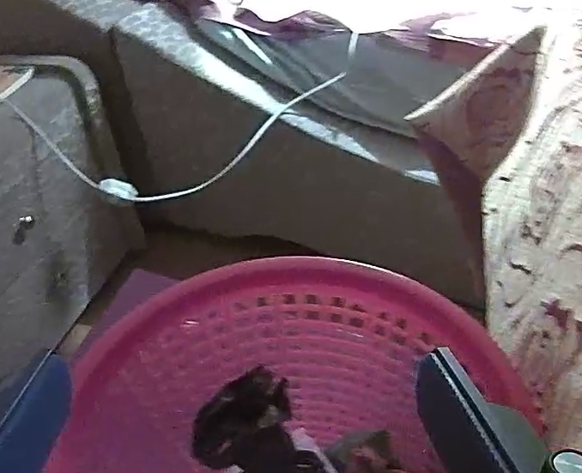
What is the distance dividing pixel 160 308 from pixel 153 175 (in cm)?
72.8

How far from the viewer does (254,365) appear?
0.282 m

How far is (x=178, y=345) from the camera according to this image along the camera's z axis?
0.255 m

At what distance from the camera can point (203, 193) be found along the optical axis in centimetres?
92.2

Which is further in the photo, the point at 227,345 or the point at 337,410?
the point at 337,410

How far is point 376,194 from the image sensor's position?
78.3 centimetres

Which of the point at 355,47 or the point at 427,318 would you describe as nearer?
the point at 427,318

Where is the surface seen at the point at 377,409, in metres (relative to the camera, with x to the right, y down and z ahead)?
(0.050, 0.097, 0.288)

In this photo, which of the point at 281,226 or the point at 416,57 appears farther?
the point at 281,226

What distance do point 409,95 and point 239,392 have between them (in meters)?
0.558

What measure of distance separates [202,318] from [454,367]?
0.565 feet

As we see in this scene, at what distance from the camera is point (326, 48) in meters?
0.732

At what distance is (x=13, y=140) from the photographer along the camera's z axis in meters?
0.673

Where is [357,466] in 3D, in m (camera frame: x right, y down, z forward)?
(0.039, 0.127, 0.274)

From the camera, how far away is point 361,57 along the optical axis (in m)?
0.721

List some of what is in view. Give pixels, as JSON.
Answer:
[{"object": "pink mesh basket", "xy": [310, 312]}]

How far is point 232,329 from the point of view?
0.874 ft

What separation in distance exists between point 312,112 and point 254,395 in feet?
1.836
